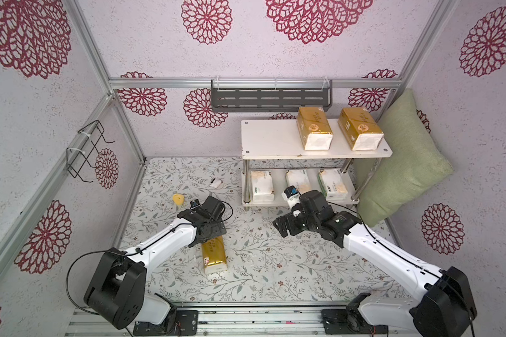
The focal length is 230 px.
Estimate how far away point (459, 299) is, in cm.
44.8
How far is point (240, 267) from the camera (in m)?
0.878
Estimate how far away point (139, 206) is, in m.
1.052
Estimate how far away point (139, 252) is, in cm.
47.2
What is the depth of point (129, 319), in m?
0.448
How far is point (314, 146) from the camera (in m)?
0.759
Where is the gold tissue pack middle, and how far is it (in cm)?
(315, 129), 72.7 cm
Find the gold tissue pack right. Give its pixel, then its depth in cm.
(362, 132), 72.1 cm
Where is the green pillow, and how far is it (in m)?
(417, 162), 0.741 m
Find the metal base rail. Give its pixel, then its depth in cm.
(288, 324), 76.5 cm
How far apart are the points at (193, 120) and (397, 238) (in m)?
1.056
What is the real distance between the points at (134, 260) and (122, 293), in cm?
5.8
